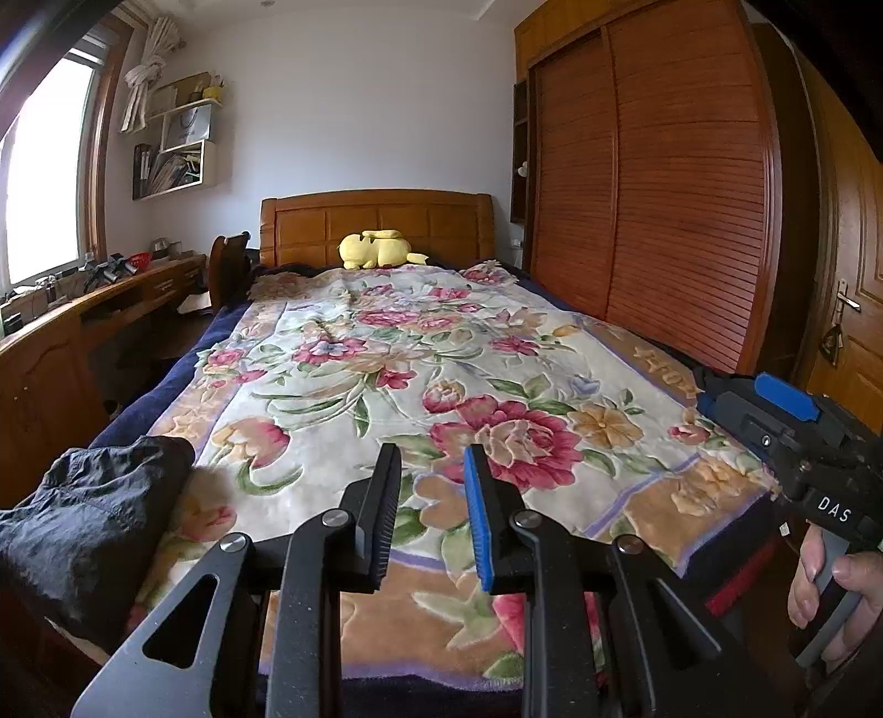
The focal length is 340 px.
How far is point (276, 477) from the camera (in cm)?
45.0
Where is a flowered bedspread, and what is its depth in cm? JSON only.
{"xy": [430, 360], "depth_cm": 83.6}
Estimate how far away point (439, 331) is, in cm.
102.6
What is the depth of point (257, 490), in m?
0.420
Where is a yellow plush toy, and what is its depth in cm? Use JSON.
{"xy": [381, 248], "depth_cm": 166.3}
